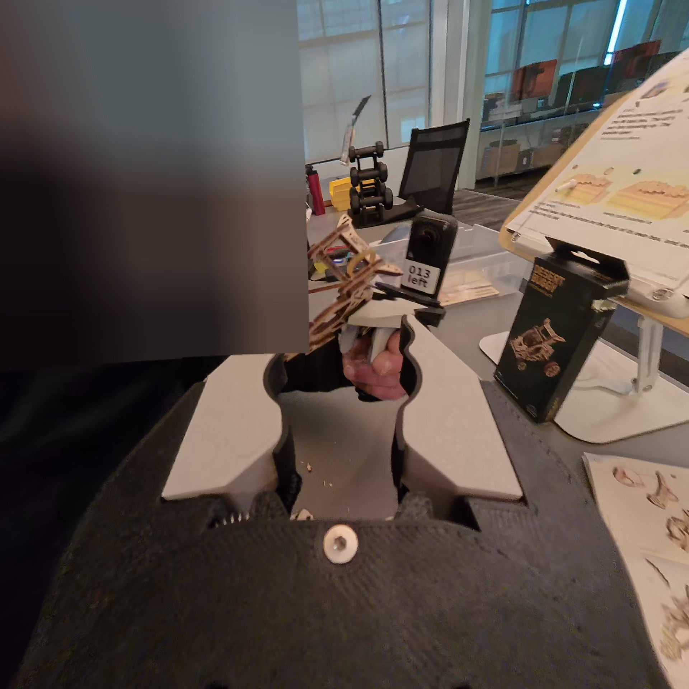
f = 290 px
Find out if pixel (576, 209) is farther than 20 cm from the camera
yep
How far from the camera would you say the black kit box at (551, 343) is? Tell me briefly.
The black kit box at (551, 343) sits about 31.7 cm away.
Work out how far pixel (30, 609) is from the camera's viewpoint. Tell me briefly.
Around 19.5 cm.
